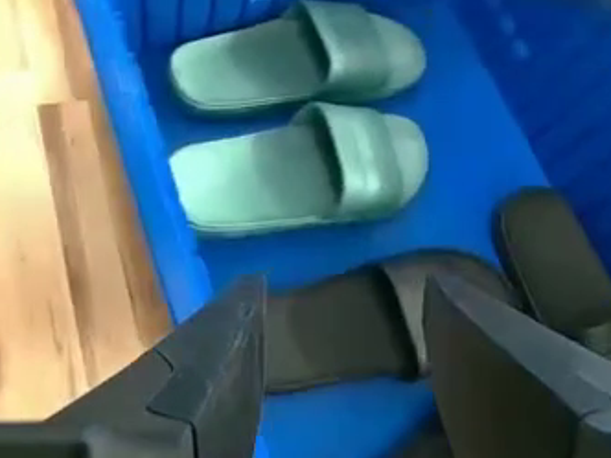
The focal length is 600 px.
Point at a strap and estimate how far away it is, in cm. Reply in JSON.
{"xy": [341, 21], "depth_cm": 56.6}
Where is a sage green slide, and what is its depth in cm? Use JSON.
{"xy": [332, 168], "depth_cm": 52.1}
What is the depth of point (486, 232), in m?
0.575
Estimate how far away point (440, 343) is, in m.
0.096
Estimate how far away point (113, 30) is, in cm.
35.5
